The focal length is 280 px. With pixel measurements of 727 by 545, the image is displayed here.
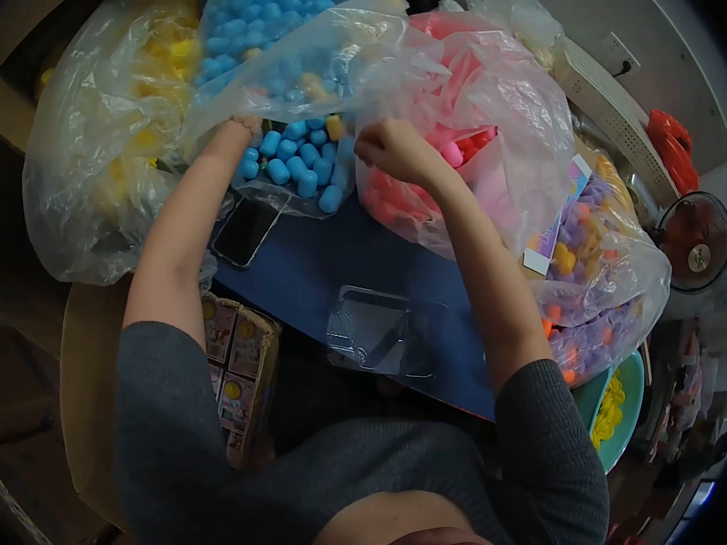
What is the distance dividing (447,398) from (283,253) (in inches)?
15.18

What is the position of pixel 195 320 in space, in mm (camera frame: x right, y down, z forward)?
(-172, 51, 251)

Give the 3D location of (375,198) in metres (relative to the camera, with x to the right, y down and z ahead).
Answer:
(0.019, -0.111, 0.414)

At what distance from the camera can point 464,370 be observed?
18.40 inches

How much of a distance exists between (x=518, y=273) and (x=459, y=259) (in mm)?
76

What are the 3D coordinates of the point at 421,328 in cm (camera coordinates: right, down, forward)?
(9.8, 9.5, 46.3)

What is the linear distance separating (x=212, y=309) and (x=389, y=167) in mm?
639

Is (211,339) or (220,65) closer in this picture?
(220,65)

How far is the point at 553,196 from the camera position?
0.27 m

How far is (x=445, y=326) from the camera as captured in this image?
46.5cm

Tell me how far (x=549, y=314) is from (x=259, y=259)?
0.60 m

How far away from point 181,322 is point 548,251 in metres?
0.58

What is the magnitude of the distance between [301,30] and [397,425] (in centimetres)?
62.1

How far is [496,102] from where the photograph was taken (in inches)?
9.21

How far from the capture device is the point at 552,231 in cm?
45.6

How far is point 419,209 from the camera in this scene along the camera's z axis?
0.41 m

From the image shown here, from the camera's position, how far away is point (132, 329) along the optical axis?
0.588 feet

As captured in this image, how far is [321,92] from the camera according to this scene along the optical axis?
0.41 metres

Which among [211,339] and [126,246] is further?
[211,339]

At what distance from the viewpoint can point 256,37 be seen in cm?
32.8
